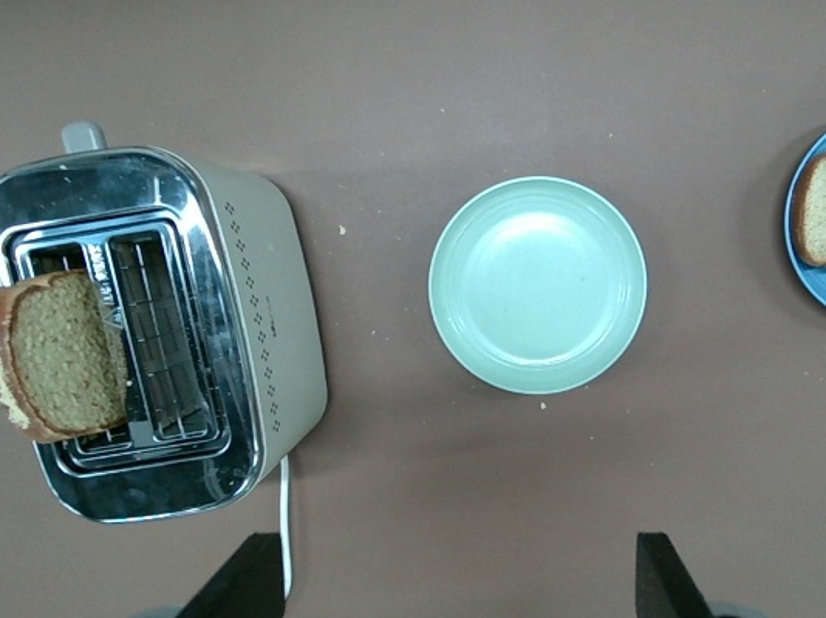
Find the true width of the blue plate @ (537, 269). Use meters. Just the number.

0.198

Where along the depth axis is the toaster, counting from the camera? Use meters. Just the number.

0.383

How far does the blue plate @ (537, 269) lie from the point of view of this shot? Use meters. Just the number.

0.561

